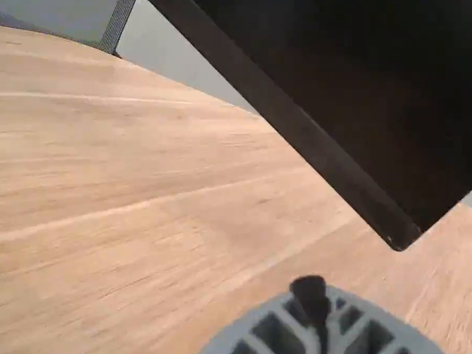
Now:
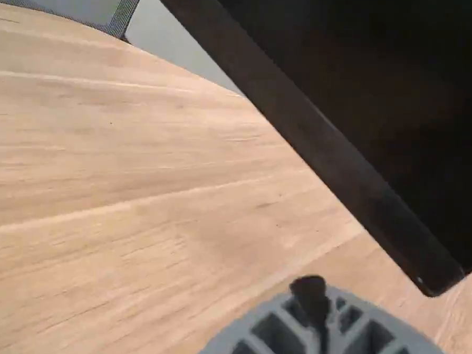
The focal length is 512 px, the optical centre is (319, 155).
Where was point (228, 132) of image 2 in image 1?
[225, 139]
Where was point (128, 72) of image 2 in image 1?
[132, 88]
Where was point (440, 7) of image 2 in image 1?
[393, 41]
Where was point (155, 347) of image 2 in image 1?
[189, 307]
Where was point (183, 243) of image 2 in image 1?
[199, 232]
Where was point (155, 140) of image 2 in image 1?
[163, 148]
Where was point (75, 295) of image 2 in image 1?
[121, 272]
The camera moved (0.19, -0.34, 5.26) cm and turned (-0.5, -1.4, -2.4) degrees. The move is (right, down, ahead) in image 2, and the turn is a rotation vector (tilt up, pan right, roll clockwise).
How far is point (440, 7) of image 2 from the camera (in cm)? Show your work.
In image 1: (393, 41)
Lens distortion: small
Corrected for the turn = (393, 41) rotated by (0.5, 1.4, 2.4) degrees = (411, 39)
Disparity in y = 39 - 7 = 32 px
Pixels from centre = 39 - 155 = -116 px
Depth = (focal length * move down - pixels from centre * move ahead) / disparity = (512 * (-0.34) - (-116) * 5.26) / 32 = (-174.08 - (-610.16)) / 32 = 436.08 / 32 = 13.6 cm
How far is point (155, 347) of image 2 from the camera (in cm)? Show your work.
In image 1: (189, 307)
Lens distortion: too large to triangulate
Depth: about 17.7 cm
